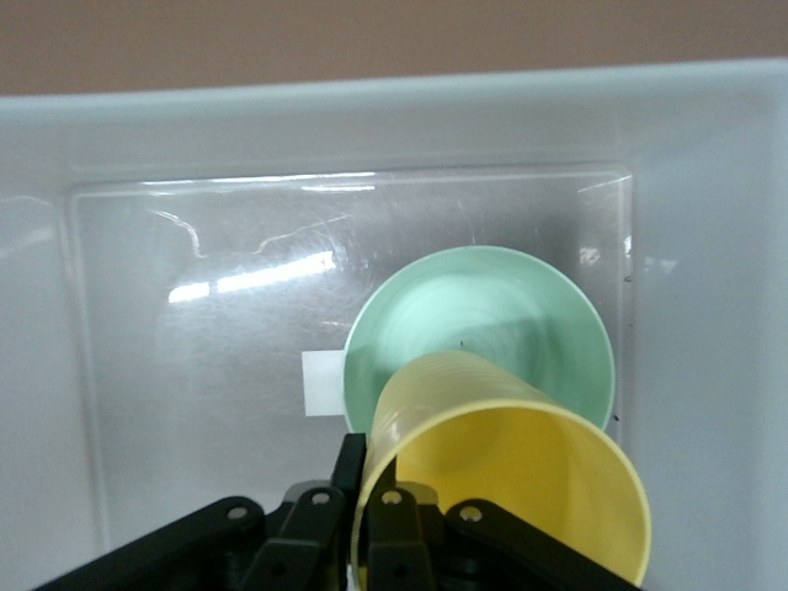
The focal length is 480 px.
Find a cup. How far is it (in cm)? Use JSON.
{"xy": [517, 482], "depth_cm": 19.0}
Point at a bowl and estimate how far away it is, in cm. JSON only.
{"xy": [493, 319], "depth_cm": 25.0}
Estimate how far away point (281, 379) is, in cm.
25.7
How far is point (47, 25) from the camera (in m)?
0.241
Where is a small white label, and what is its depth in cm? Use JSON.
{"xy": [320, 383], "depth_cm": 25.7}
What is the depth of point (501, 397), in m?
0.125
